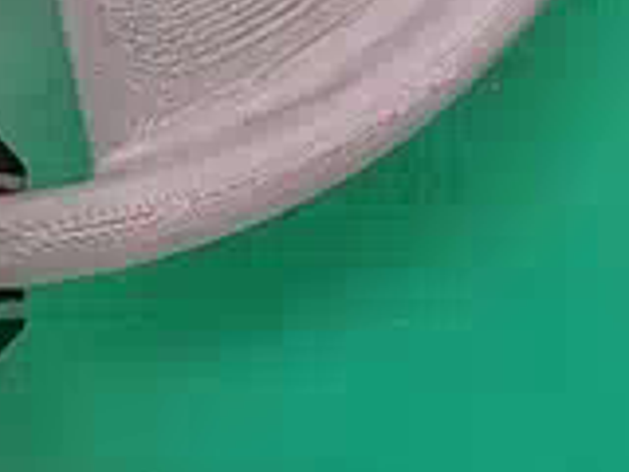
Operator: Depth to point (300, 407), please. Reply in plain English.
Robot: It's about 230 millimeters away.
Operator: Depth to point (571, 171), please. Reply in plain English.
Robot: It's about 255 millimeters away.
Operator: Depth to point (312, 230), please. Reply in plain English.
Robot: It's about 232 millimeters away.
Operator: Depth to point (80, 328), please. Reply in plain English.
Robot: It's about 215 millimeters away.
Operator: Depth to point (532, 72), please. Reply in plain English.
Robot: It's about 252 millimeters away.
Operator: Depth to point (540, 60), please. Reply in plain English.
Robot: It's about 253 millimeters away.
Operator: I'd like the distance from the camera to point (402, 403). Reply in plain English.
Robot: It's 238 millimeters away.
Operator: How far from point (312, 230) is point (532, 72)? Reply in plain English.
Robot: They're about 84 millimeters apart.
